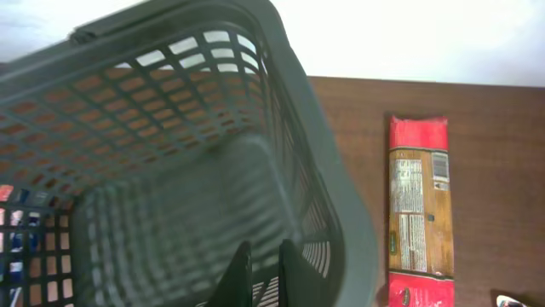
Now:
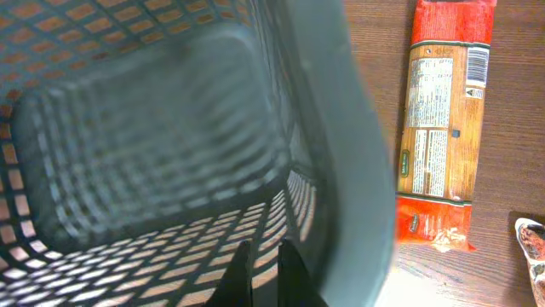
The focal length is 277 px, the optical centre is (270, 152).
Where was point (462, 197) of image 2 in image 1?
[443, 272]
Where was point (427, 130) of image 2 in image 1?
[407, 214]
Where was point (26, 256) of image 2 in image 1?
out of view
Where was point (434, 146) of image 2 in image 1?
[415, 228]
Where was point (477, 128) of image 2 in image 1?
[447, 214]
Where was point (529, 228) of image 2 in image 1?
[509, 305]
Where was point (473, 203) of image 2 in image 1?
[456, 280]
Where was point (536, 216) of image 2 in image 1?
[513, 294]
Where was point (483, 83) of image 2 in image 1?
[446, 179]
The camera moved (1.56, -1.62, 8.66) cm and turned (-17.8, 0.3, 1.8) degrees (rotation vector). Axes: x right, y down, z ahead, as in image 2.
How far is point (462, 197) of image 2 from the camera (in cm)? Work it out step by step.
In image 1: (443, 272)
Lens distortion: small
Without the rotation = (443, 272) rotated by (17.8, -0.3, -1.8) degrees = (430, 174)
Parallax in x = 430 - 462 = -32 px
Pixels from centre = 430 - 270 = 160 px
Depth = (focal length * move right - pixels from centre * move ahead) / parallax = (277 * 1.56 - 160 * 8.66) / (-32) = (432.12 - 1385.6) / (-32) = -953.48 / (-32) = 29.8 cm
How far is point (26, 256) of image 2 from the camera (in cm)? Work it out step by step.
In image 1: out of view, so can't triangulate
Depth: about 34.6 cm
